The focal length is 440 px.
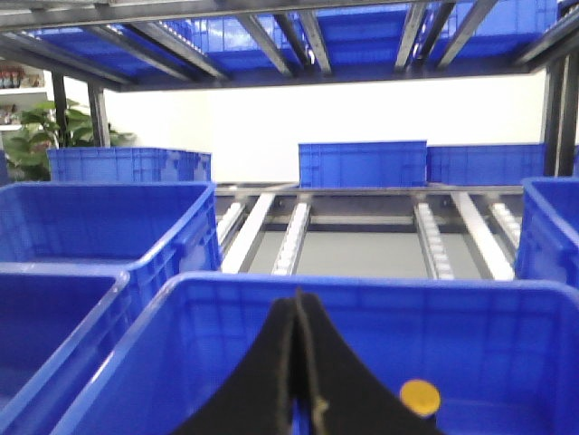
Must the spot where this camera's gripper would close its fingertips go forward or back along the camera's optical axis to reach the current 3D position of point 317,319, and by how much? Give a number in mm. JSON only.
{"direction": "back", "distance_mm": 19}

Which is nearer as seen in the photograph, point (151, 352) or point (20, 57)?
point (151, 352)

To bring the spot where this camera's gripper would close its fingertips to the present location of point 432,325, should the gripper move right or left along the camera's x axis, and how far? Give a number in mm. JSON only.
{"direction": "right", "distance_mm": 154}

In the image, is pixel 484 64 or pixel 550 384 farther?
pixel 484 64

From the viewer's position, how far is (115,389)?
1.240ft

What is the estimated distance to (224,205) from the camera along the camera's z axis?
1204 mm

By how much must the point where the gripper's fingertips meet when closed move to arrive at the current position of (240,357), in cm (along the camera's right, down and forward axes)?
(-5.9, 15.0, 42.6)

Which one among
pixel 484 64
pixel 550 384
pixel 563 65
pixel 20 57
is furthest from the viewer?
pixel 484 64

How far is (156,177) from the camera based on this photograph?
1605 millimetres

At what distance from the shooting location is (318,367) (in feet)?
0.260

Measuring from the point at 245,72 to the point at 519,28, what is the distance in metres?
1.129

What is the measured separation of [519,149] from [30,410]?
1.805 m

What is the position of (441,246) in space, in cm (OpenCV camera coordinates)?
(31.0, 7.9, 89.7)

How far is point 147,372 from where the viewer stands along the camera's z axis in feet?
1.416

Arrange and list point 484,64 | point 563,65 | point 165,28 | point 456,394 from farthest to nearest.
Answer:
point 484,64
point 563,65
point 165,28
point 456,394

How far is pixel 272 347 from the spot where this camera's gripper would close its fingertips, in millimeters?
31

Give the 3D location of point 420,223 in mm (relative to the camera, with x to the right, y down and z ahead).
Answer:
(310, 37, 1036)

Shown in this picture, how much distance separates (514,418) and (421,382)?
137 mm

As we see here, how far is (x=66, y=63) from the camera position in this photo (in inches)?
69.83

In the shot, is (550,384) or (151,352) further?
(550,384)

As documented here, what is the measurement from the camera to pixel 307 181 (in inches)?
60.87

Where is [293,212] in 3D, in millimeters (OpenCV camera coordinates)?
(18, 13, 1144)

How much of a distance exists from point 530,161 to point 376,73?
73.0 centimetres

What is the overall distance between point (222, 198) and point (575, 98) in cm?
142.2

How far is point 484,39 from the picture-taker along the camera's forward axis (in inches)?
63.40

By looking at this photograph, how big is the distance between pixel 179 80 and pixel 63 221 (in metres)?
1.401

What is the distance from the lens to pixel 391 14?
1403 mm
